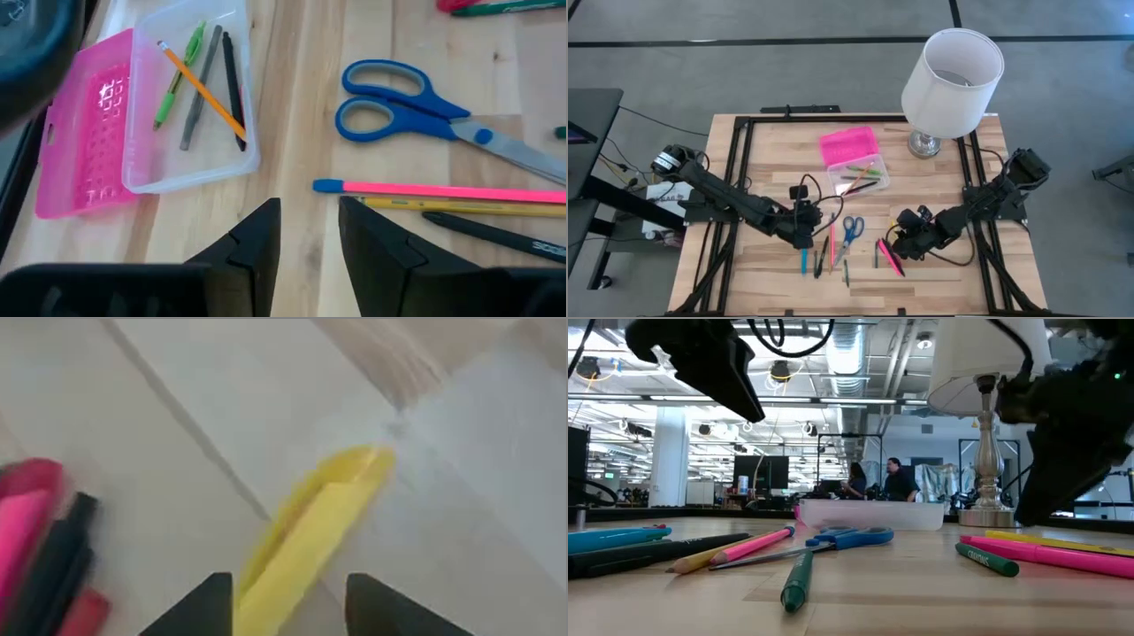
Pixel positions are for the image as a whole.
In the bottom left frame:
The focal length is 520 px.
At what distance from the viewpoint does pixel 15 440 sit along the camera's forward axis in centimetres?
14.4

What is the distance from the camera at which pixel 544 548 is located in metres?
0.128

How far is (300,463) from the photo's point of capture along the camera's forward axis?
5.39 inches

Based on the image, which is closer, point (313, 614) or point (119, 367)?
point (313, 614)

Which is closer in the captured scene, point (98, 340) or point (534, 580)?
point (534, 580)

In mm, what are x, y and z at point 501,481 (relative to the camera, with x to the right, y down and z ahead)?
(54, 1, 133)

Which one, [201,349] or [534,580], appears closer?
[534,580]

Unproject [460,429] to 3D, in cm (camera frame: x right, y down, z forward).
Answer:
(4.5, -1.2, 13.7)

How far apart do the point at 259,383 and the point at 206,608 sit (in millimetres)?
76

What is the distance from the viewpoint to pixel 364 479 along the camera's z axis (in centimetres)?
13.3

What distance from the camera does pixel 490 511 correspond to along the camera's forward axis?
131mm

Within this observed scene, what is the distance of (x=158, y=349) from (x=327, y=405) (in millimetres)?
51

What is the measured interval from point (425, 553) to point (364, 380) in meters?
0.048

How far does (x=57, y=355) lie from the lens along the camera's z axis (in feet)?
0.491

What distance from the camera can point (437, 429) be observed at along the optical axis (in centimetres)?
13.7

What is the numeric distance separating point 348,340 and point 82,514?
86 millimetres

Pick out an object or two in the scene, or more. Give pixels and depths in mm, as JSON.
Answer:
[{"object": "yellow pen", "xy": [291, 559], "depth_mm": 126}]

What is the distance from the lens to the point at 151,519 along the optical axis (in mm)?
136
